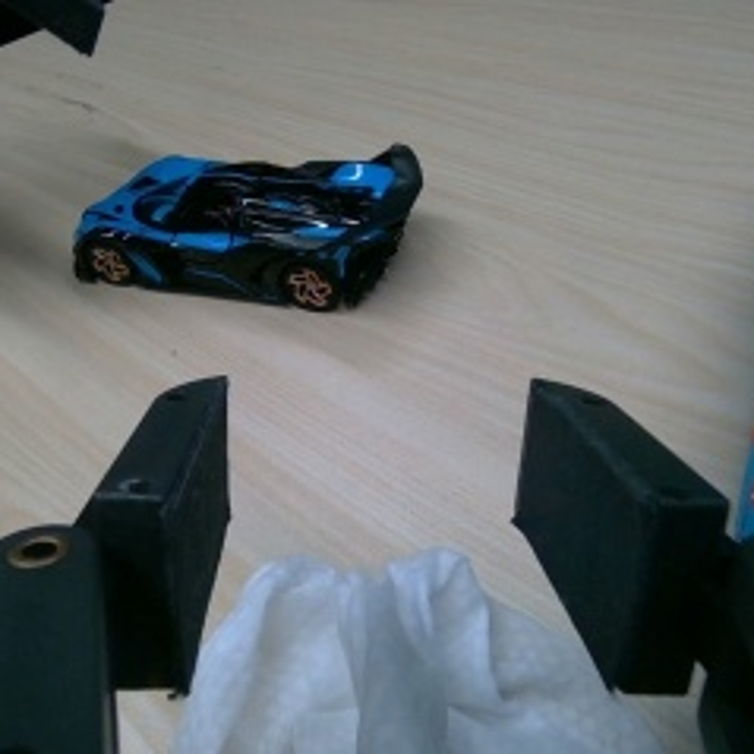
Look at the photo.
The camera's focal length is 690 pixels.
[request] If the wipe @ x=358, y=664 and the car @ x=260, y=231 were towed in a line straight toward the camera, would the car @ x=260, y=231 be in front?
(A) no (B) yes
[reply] (A) no
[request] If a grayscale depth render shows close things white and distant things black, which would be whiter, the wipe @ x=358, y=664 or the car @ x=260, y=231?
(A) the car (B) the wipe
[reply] (B) the wipe
